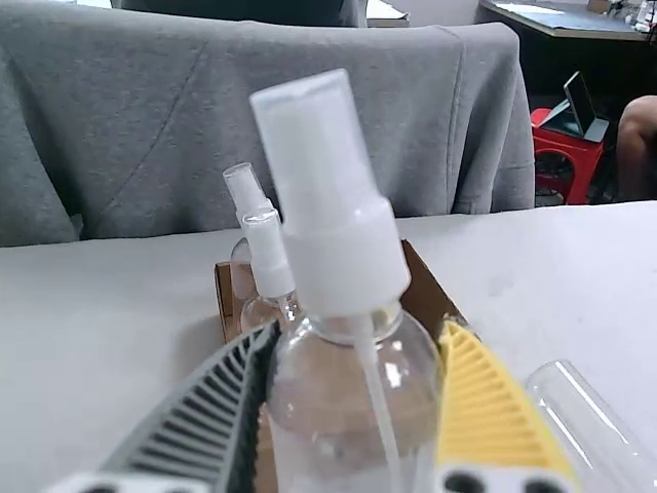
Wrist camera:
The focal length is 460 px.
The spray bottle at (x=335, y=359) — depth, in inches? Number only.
4.1
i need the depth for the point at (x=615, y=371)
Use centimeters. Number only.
34.9
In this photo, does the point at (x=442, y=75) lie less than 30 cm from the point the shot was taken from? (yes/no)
No
